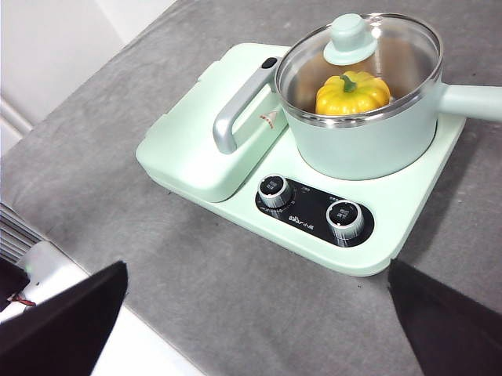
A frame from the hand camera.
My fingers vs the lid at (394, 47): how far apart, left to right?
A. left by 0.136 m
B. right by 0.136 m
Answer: B
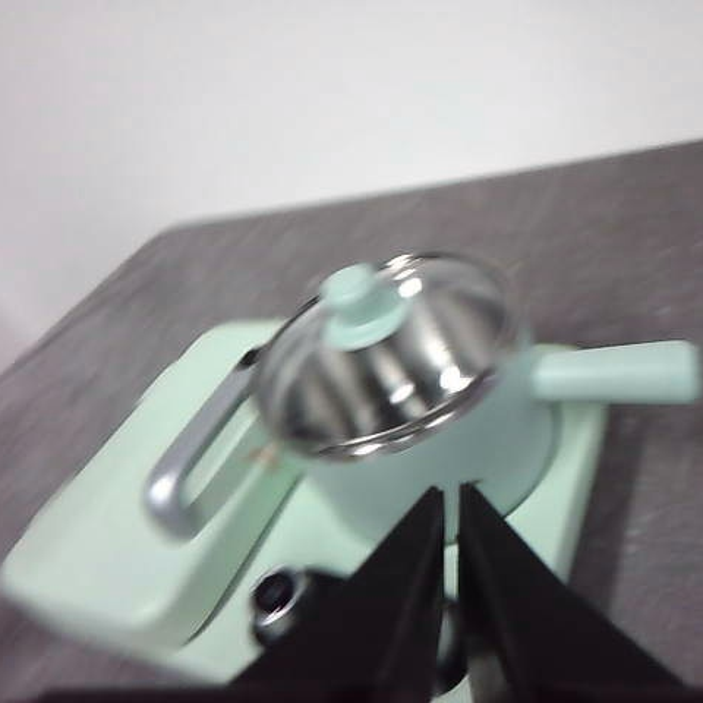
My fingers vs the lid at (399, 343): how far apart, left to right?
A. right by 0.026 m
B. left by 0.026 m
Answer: B
